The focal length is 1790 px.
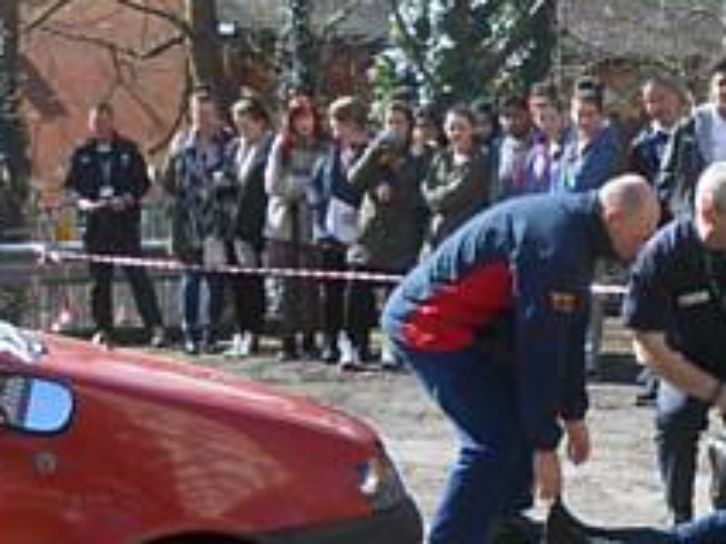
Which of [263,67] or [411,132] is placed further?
[263,67]

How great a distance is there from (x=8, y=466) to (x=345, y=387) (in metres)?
8.11

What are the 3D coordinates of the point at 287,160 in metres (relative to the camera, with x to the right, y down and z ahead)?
(-0.57, -0.85, 13.62)

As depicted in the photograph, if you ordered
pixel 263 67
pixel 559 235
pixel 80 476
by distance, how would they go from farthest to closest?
pixel 263 67, pixel 559 235, pixel 80 476

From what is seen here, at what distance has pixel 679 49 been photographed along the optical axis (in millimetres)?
48035

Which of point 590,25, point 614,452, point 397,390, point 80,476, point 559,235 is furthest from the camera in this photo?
point 590,25

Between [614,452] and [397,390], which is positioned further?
[397,390]

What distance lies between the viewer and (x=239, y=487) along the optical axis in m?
4.27

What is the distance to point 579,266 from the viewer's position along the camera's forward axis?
236 inches

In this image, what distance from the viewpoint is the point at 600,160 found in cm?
1157

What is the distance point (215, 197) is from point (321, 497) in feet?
33.1

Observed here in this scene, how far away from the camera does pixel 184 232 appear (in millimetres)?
14698

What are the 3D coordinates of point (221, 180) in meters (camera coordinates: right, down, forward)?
(-1.12, -0.73, 14.34)

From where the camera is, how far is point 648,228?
6141mm

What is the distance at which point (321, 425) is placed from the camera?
4619mm

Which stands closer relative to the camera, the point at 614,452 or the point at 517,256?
the point at 517,256

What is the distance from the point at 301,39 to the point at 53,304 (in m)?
13.5

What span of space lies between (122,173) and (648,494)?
718 centimetres

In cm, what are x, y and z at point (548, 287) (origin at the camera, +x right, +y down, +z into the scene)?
(62, 5, 597)

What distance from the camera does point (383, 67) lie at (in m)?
21.2

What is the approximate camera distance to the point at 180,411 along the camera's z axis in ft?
14.0

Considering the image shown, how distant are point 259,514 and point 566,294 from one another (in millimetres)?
1987

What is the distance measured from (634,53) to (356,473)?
138 ft
